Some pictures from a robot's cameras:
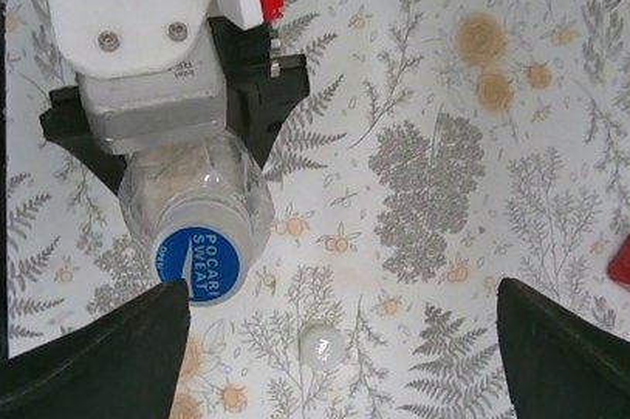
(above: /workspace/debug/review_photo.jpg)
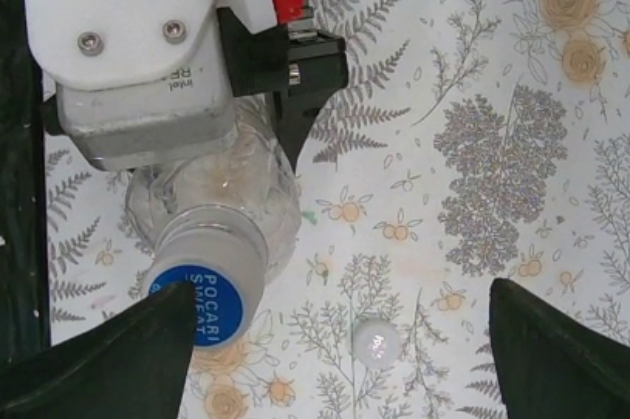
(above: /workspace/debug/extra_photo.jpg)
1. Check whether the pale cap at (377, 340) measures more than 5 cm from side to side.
nope
